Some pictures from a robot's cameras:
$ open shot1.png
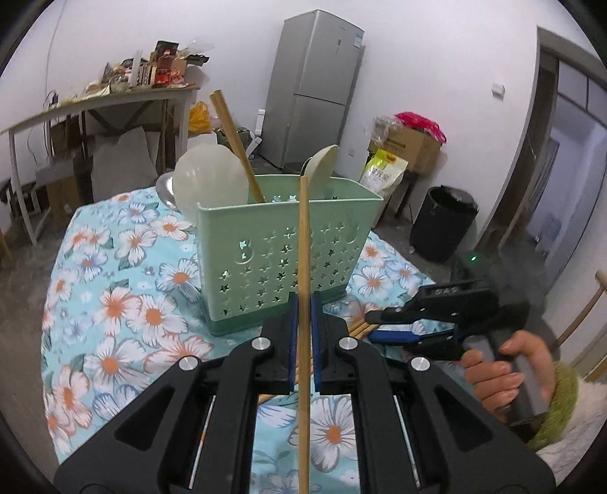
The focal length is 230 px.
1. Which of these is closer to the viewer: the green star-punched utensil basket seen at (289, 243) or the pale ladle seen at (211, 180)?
pale ladle
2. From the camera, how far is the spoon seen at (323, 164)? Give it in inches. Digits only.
8.2
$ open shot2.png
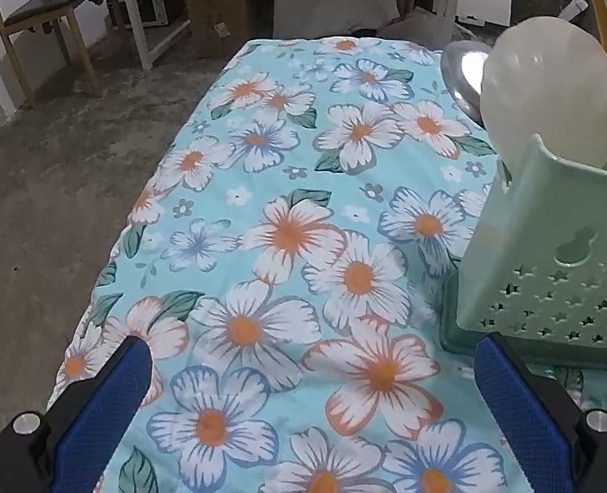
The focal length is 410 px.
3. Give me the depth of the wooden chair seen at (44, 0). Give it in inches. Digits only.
41.5
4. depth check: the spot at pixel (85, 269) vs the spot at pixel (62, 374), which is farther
spot at pixel (85, 269)
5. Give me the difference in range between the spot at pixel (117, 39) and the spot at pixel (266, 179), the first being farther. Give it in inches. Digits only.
54.1
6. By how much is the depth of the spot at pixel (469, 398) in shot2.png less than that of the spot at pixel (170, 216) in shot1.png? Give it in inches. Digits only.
5.5
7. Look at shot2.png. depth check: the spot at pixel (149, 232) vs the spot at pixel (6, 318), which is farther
spot at pixel (6, 318)
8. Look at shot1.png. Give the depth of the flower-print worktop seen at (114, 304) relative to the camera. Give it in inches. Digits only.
7.3
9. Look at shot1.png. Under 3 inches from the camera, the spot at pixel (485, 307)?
No
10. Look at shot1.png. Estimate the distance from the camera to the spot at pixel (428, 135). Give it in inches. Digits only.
50.8
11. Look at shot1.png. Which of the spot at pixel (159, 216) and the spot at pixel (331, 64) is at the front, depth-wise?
spot at pixel (159, 216)
